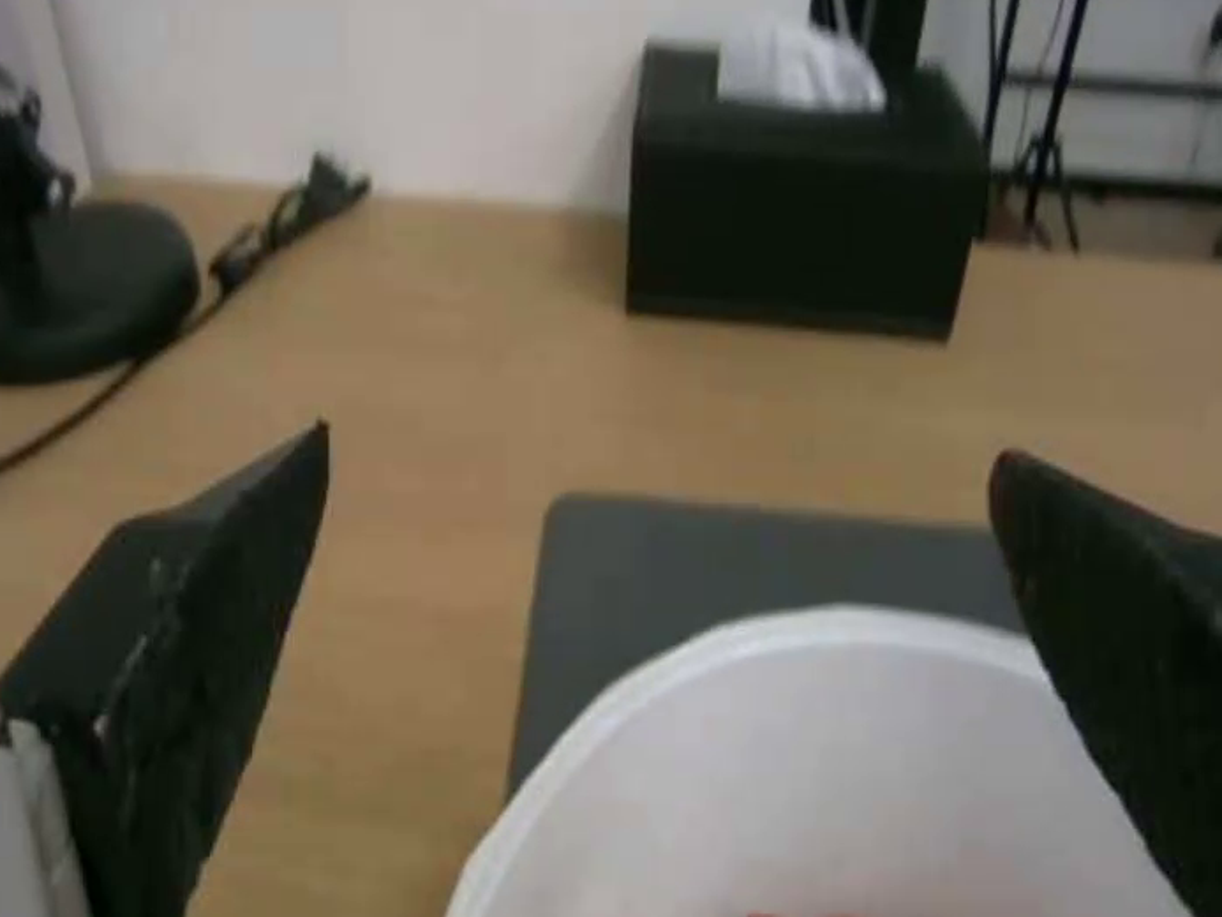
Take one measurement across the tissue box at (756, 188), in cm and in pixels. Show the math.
True size ≈ 20.1 cm
Edge pixels: (631, 177), (983, 208)
Size in the image = √((983 - 631)² + (208 - 177)²) = 353 px
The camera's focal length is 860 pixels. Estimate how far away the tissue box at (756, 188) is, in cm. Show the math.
Depth = focal length · true size / size in the image = 860 · 20.1 / 353 = 49.0 cm
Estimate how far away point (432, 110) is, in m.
0.63
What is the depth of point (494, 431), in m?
0.46
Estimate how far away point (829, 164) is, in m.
0.48
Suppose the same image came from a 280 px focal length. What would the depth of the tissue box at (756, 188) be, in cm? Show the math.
Depth = focal length · true size / size in the image = 280 · 20.1 / 353 = 15.9 cm
